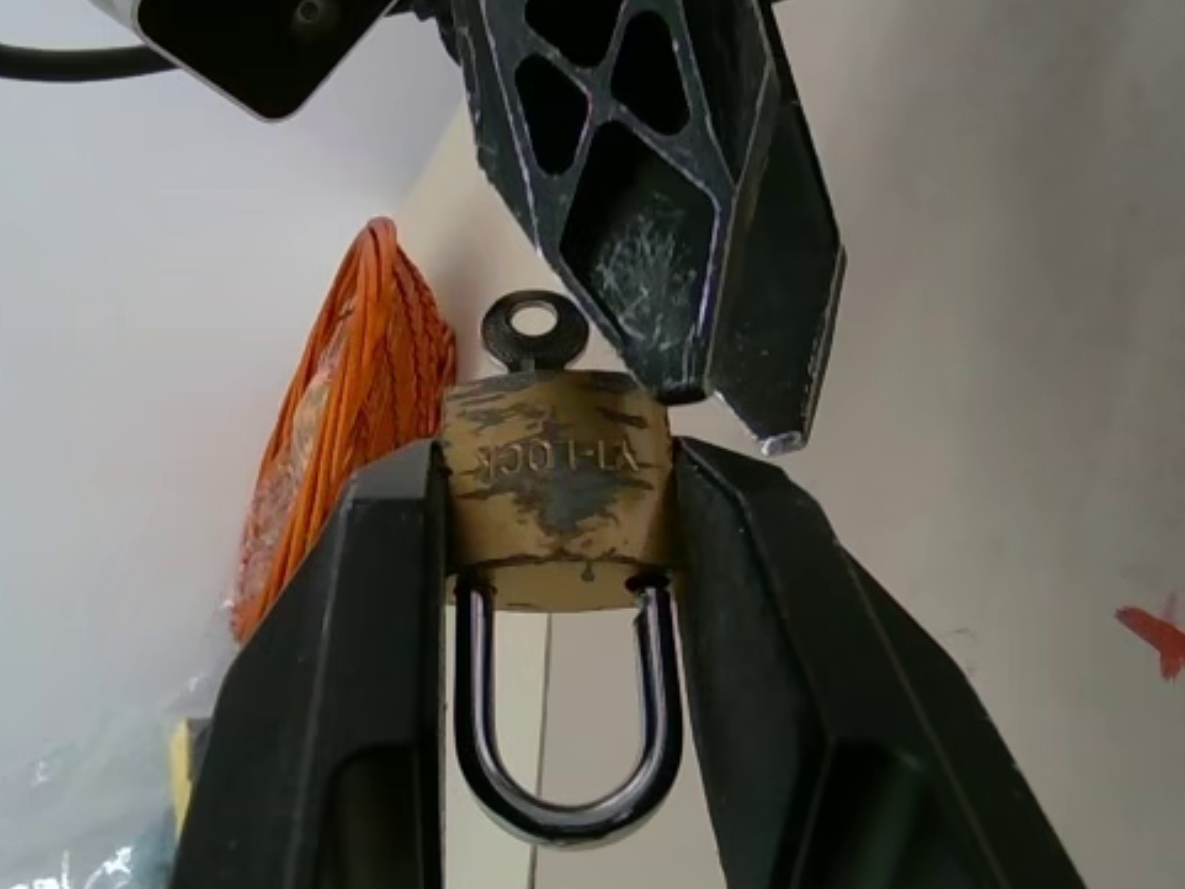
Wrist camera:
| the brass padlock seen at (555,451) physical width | 2.3 centimetres |
